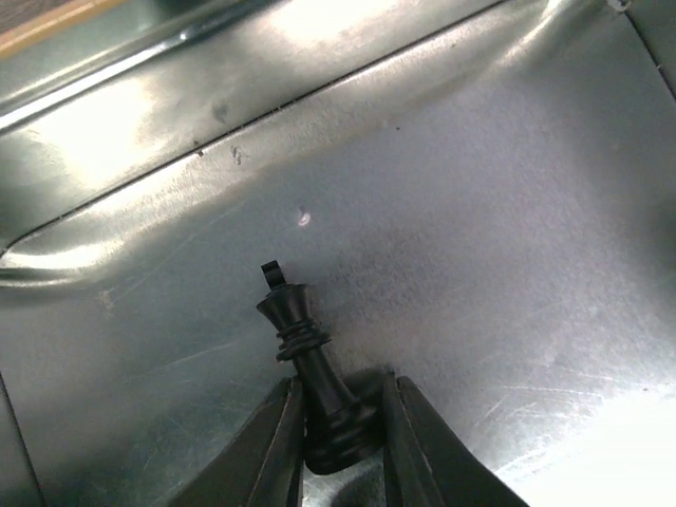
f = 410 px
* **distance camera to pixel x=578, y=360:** 9.5 centimeters
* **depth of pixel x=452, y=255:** 9.9 centimeters
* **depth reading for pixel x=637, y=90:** 9.7 centimeters
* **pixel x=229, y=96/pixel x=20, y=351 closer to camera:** Pixel x=229, y=96
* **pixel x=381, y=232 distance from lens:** 10.1 centimeters
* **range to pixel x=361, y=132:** 10.4 centimeters
